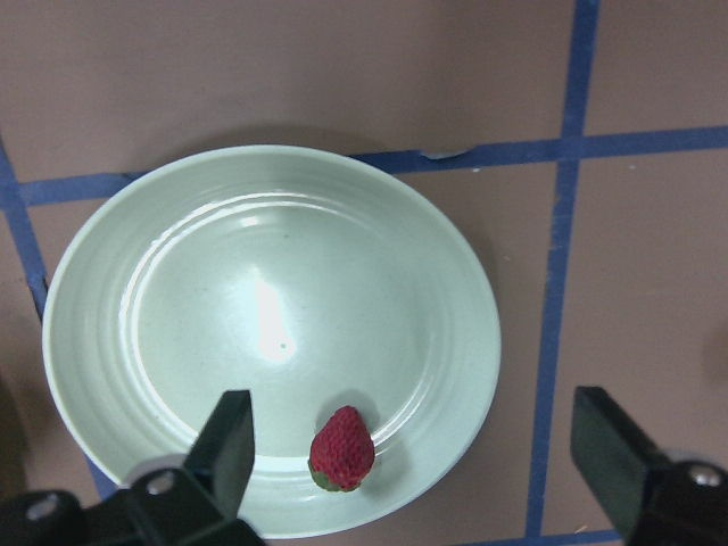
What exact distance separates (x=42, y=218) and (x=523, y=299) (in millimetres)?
218

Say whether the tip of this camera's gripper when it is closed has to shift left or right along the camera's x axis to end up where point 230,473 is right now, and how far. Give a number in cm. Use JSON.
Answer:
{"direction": "left", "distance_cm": 4.4}

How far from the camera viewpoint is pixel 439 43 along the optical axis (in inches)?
8.16

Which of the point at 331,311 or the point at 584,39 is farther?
the point at 331,311

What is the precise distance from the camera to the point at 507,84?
21.5 centimetres

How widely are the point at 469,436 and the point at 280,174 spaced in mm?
151

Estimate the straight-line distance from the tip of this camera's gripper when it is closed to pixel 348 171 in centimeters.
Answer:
9.1

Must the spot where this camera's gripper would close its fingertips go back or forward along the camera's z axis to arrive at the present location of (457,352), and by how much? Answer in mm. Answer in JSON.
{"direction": "forward", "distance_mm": 89}

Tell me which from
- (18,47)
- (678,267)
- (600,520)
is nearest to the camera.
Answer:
(18,47)

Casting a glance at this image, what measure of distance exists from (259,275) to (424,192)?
8.2cm

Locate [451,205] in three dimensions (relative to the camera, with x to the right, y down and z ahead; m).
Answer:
(0.034, -0.029, 0.234)

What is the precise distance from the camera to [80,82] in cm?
20.6

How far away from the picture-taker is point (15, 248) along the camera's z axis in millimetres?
231

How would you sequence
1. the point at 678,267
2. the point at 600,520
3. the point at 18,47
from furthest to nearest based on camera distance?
the point at 600,520
the point at 678,267
the point at 18,47

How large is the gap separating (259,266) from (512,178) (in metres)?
0.12

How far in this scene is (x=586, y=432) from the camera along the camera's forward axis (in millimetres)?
135

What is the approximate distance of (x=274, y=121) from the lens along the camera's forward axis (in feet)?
0.71

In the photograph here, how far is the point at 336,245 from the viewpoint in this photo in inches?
9.16

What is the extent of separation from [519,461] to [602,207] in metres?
0.15

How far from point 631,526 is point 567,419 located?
193 millimetres

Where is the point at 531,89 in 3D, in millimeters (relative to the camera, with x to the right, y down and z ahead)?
(64, -74, 216)

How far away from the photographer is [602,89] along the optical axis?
0.713 ft

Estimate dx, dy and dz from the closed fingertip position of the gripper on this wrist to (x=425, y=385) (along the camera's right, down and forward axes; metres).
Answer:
(0.014, 0.017, 0.101)

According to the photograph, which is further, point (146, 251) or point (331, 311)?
point (331, 311)

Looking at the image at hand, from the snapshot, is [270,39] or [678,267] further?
[678,267]

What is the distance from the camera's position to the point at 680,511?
0.289ft

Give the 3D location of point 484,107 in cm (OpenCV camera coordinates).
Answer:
(4.5, -6.7, 21.8)
